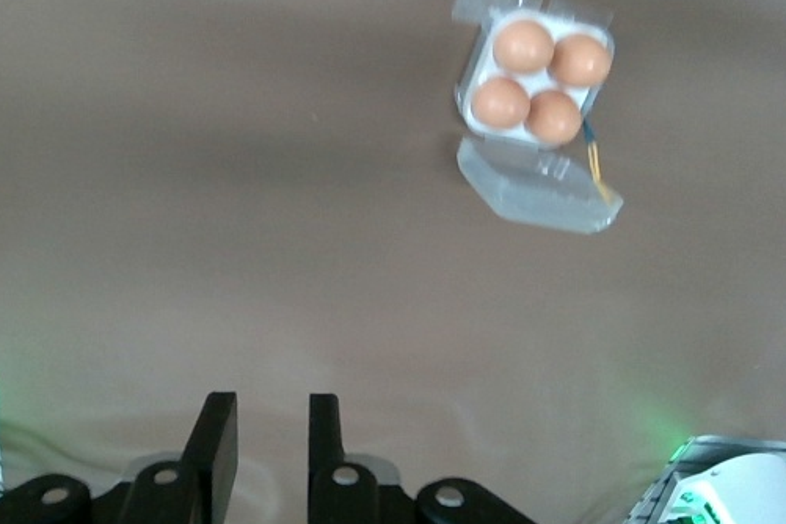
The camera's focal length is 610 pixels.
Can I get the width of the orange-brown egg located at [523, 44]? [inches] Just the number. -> 1.8
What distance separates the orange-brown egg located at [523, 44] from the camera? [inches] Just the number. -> 17.7
